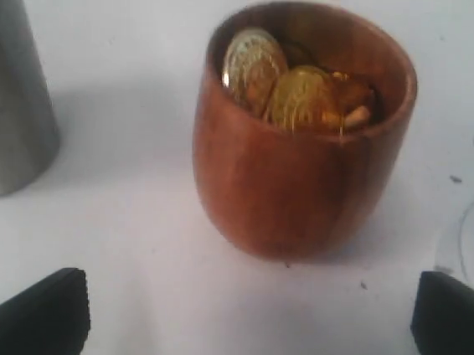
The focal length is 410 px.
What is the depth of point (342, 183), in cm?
12.0
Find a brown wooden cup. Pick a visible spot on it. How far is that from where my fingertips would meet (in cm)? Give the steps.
Where the fingertips would meet: at (251, 292), depth ~ 12.0 cm
Brown wooden cup: at (286, 197), depth ~ 12.2 cm
Ahead = object depth - fingertip depth = 12.2 - 12.0 = 0.2 cm
Right of the fingertips ~ 1.1 cm
Down from the fingertips ~ -2.7 cm
Distance = sqrt(ahead**2 + right**2 + down**2) = sqrt(0.2**2 + 1.1**2 + (-2.7)**2) = 2.9 cm
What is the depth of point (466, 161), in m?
0.216
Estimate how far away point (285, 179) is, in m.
0.118
